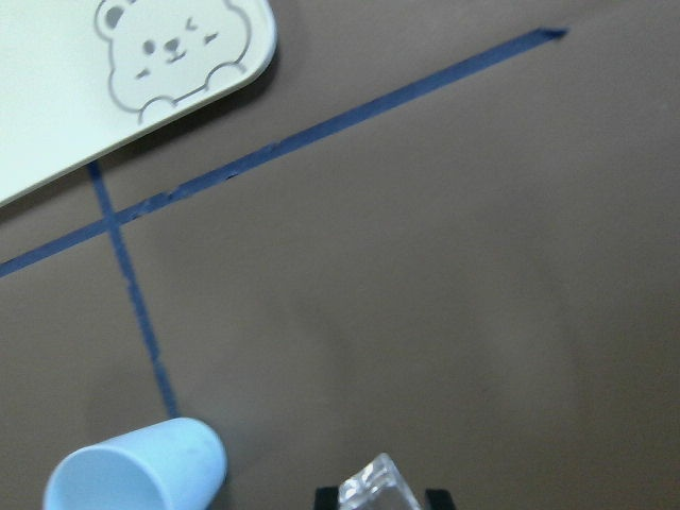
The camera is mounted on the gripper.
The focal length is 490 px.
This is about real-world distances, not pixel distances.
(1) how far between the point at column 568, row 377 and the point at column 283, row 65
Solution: 25.7 cm
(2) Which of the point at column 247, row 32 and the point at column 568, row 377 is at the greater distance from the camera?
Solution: The point at column 247, row 32
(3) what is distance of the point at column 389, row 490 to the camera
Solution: 16.5 cm
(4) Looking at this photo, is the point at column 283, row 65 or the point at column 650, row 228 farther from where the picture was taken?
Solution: The point at column 283, row 65
